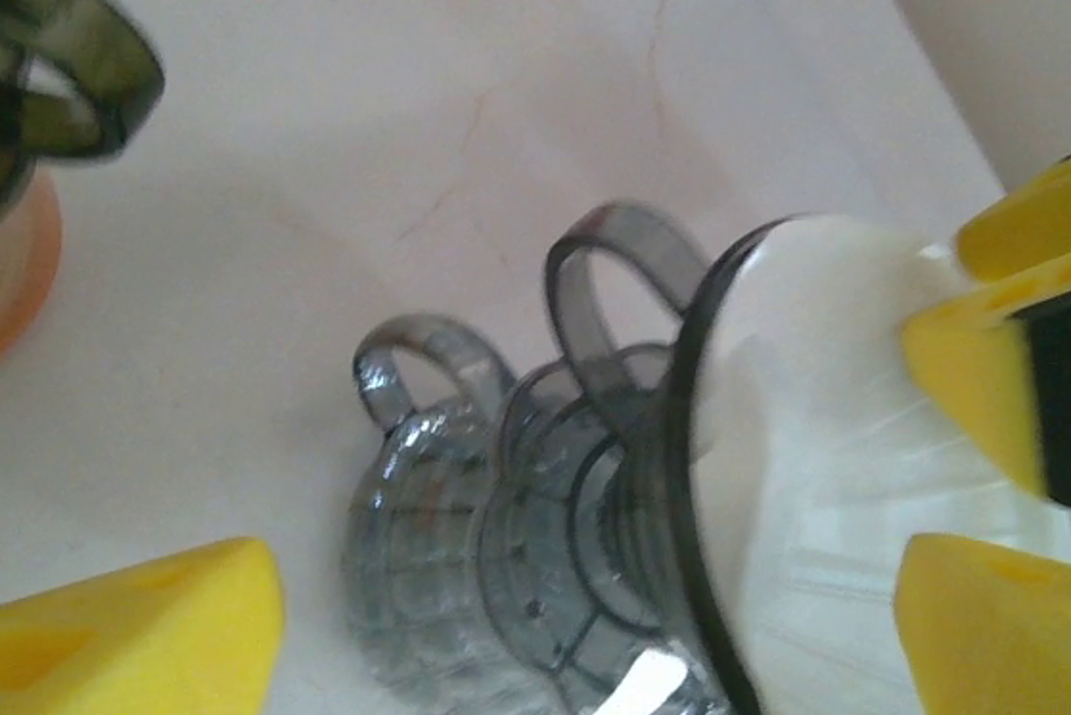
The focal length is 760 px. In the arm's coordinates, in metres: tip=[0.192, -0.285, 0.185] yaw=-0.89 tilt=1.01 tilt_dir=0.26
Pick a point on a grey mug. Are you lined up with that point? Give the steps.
Grey mug: at (407, 574)
Where the gripper would land, going straight down: (278, 615)
Gap right in the image ≈ 0.024 m
Gap up in the image ≈ 0.010 m
Image right, in the arm's axes = (cos(yaw), sin(yaw)) = (cos(-0.89), sin(-0.89)) = (0.629, -0.777)
Image up, in the arm's axes = (-sin(yaw), cos(yaw)) = (0.777, 0.629)
Move = gap right × image right + gap up × image up = 0.024 × (0.629, -0.777) + 0.010 × (0.777, 0.629) = (0.023, -0.012) m
Target = tip + move = (0.192, -0.285) + (0.023, -0.012) = (0.215, -0.297) m
Length of the move = √(0.023² + (-0.012)²) = 0.026 m
Lined up (within 0.02 m)? 0.026 ≥ 0.02, so no
